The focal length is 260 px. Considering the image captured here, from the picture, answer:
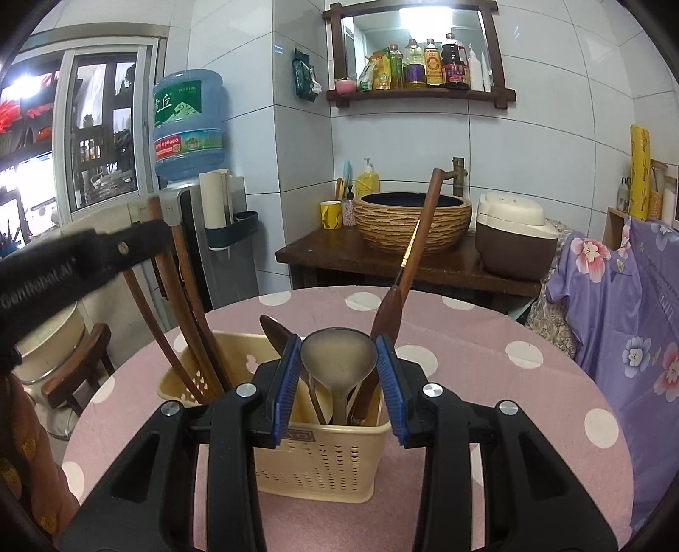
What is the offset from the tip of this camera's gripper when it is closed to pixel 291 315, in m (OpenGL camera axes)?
(-0.088, -0.039, -0.346)

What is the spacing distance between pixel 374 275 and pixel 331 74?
91.2 cm

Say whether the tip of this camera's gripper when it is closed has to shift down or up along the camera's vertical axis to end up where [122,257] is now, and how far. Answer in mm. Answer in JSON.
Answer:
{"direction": "up", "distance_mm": 44}

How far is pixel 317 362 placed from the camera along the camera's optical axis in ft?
0.401

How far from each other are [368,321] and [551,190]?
0.956 metres

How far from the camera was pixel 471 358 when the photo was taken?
0.337 m

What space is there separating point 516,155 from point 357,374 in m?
1.071

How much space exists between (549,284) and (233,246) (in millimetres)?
976

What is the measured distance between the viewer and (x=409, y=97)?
0.830 m

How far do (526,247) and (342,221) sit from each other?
0.708 meters

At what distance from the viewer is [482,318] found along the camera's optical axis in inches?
16.65

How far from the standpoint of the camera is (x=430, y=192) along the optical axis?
14.2 centimetres

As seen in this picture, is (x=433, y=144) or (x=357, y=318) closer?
(x=357, y=318)

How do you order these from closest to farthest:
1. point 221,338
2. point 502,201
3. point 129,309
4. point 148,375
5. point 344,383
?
point 344,383
point 221,338
point 148,375
point 502,201
point 129,309

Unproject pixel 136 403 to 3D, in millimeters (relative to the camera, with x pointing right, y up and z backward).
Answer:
(-294, -186, -259)

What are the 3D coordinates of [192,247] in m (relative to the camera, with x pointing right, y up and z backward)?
(-0.440, 0.082, -0.699)

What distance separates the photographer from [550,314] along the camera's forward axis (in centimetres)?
51.3

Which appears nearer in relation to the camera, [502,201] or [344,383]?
[344,383]

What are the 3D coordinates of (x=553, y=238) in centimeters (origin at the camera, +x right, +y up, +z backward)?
(50.0, 8.4, -45.3)

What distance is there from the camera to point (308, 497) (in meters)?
0.176

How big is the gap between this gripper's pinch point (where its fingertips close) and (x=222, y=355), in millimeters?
109

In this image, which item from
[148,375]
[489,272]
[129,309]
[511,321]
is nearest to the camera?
[148,375]

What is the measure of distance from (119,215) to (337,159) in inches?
36.99

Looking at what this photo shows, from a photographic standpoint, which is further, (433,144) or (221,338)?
(433,144)

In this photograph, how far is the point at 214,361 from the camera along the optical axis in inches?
6.77

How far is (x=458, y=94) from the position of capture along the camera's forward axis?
2.314 feet

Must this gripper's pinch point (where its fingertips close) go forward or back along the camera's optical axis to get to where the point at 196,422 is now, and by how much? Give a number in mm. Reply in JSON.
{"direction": "back", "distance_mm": 63}
